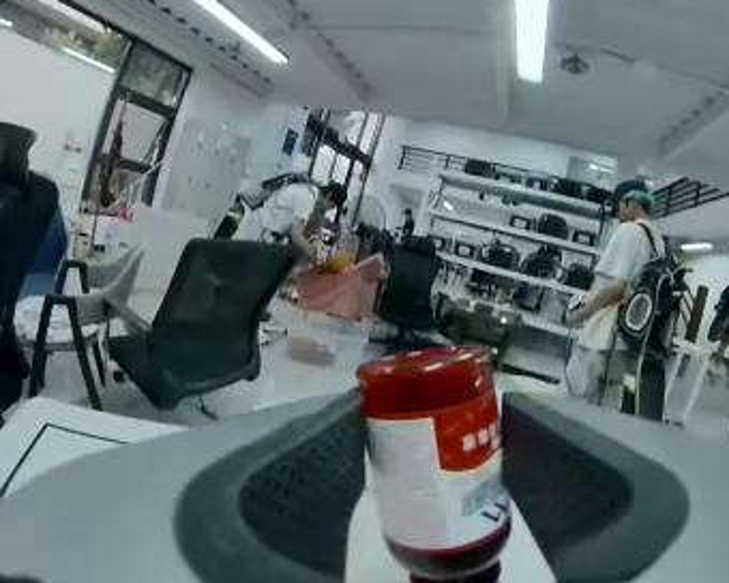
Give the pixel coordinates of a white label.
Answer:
[434,474]

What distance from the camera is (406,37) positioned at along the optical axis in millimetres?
2440

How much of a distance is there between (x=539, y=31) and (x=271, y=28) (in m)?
2.619

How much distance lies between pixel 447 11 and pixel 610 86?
1.615m

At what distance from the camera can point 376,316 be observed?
3145 mm

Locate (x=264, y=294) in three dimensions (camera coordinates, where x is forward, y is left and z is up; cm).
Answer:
(133.3, 40.4, -1.8)

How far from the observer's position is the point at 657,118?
2050 mm

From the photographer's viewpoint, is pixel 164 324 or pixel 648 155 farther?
pixel 648 155

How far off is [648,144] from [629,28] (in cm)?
189.1

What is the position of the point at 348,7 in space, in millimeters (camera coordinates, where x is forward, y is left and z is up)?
(2228, 260, 2457)

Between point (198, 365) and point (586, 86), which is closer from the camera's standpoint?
point (198, 365)

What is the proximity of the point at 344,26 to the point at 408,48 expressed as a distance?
2.218 ft

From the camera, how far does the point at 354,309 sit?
2.982 metres

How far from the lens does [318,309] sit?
3.031 metres

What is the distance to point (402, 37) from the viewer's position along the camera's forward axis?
8.088ft

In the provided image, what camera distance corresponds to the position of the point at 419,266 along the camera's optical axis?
3.109 meters

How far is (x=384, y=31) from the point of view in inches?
96.18
